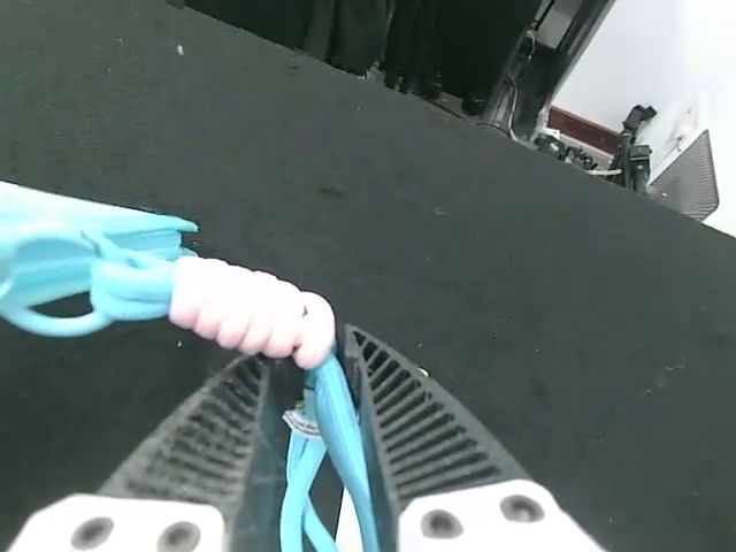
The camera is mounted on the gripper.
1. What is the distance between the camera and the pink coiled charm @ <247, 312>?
11.1 centimeters
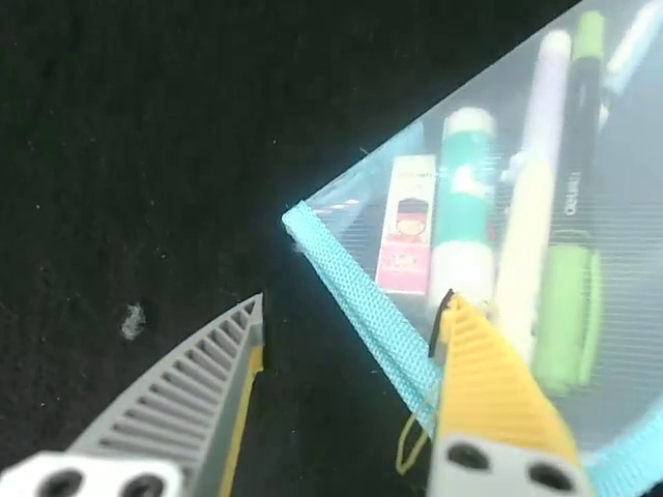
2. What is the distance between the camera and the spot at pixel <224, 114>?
18.2 centimeters
